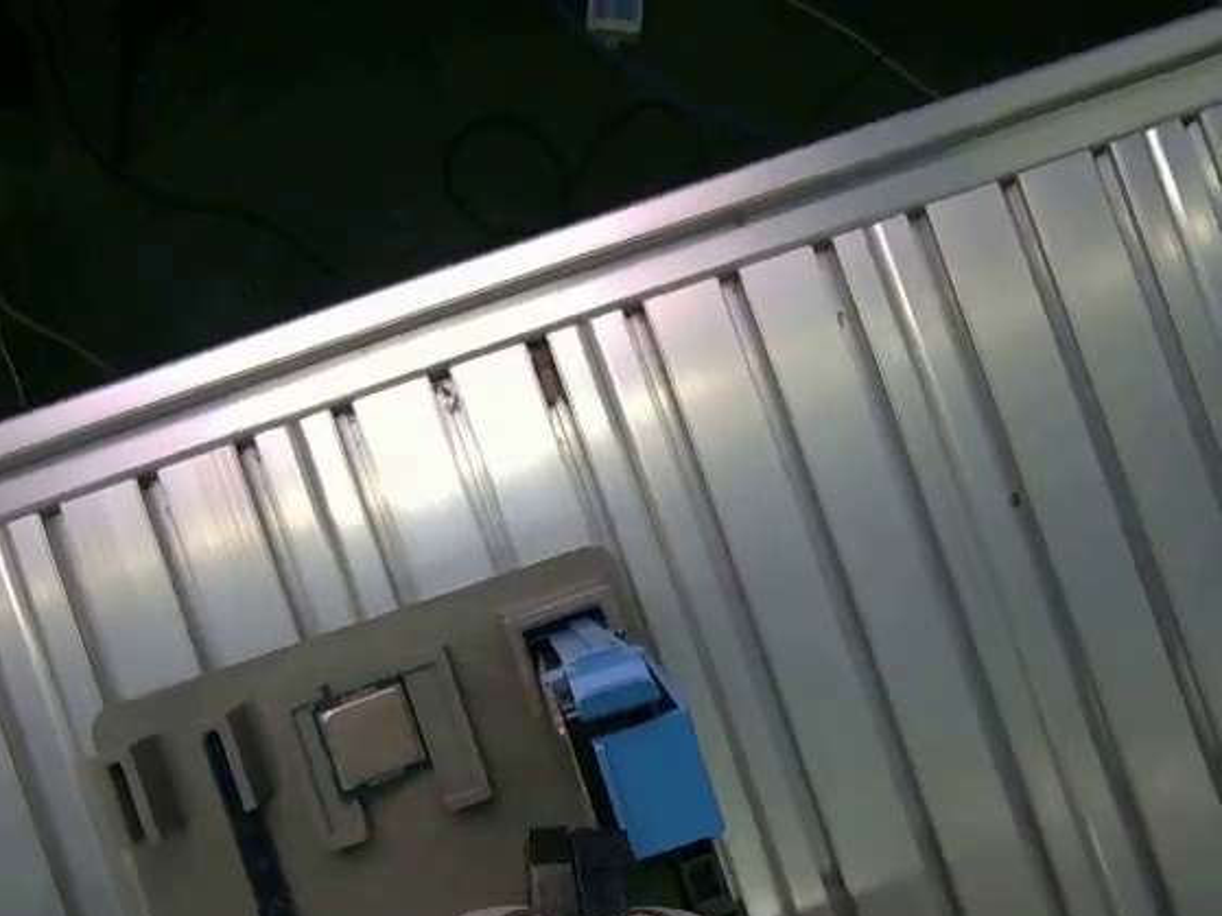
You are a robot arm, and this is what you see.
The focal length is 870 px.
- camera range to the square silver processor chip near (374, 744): 31.6 cm
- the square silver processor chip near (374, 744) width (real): 3.2 cm
